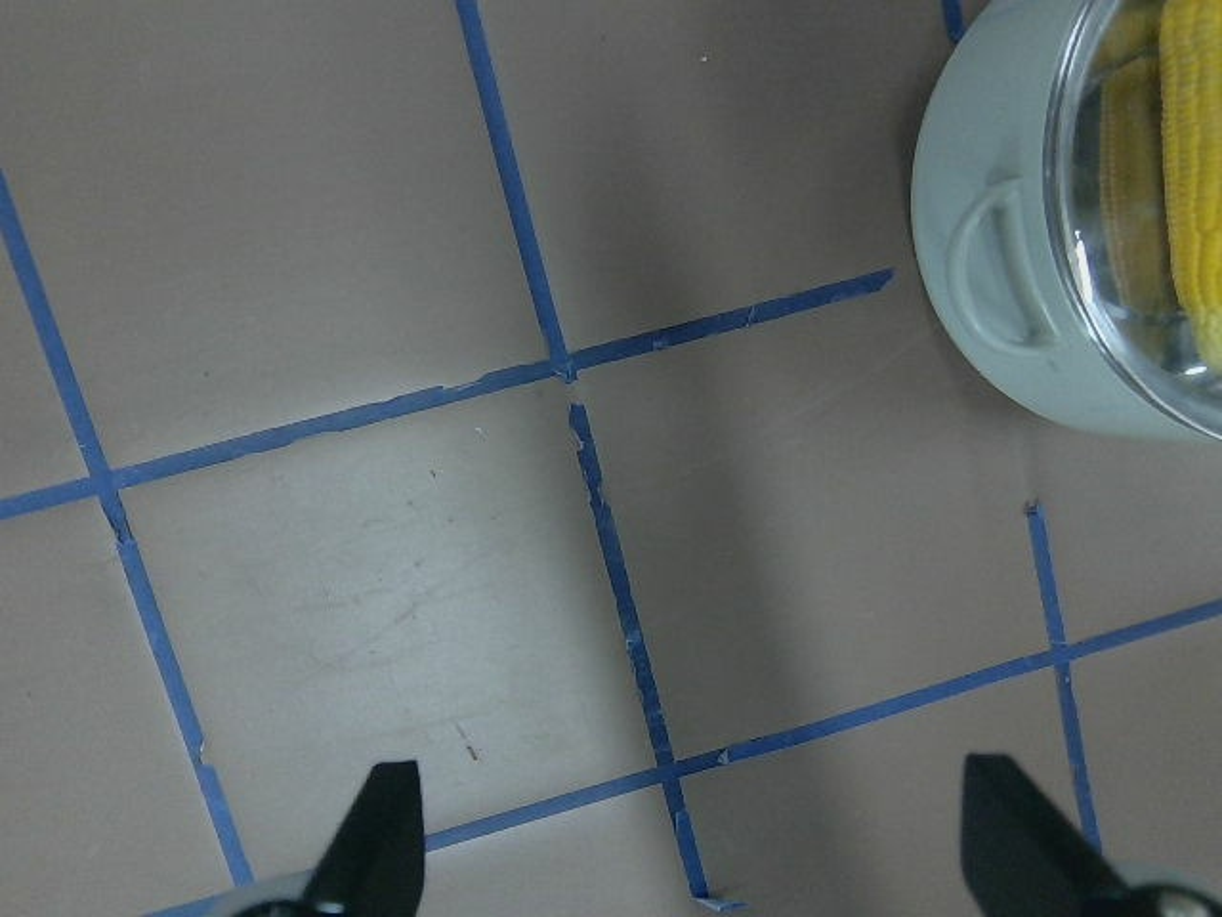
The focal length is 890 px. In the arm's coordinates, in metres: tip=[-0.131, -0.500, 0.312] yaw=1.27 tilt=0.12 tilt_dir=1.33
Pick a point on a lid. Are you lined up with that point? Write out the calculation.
Lid: pixel (1135, 132)
Spot straight below the gripper: (574, 508)
Offset right in the image ≈ 0.279 m
Offset up in the image ≈ 0.185 m
Image right, in the arm's axes = (cos(yaw), sin(yaw)) = (cos(1.27), sin(1.27)) = (0.296, 0.955)
Image up, in the arm's axes = (-sin(yaw), cos(yaw)) = (-0.955, 0.296)
Move = offset right · image right + offset up · image up = 0.279 · (0.296, 0.955) + 0.185 · (-0.955, 0.296) = (-0.094, 0.321) m
New position = tip + move = (-0.131, -0.500) + (-0.094, 0.321) = (-0.225, -0.179) m
Distance to move = √((-0.094)² + 0.321²) = 0.334 m
Lined up (within 0.02 m)? 0.334 ≥ 0.02, so no
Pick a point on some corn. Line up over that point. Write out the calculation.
Corn: pixel (1190, 39)
Spot straight below the gripper: (574, 508)
Offset right in the image ≈ 0.274 m
Offset up in the image ≈ 0.215 m
Image right, in the arm's axes = (cos(yaw), sin(yaw)) = (cos(1.27), sin(1.27)) = (0.296, 0.955)
Image up, in the arm's axes = (-sin(yaw), cos(yaw)) = (-0.955, 0.296)
Move = offset right · image right + offset up · image up = 0.274 · (0.296, 0.955) + 0.215 · (-0.955, 0.296) = (-0.124, 0.325) m
New position = tip + move = (-0.131, -0.500) + (-0.124, 0.325) = (-0.255, -0.175) m
Distance to move = √((-0.124)² + 0.325²) = 0.348 m
Lined up before the move (within 0.02 m)? 0.348 ≥ 0.02, so no
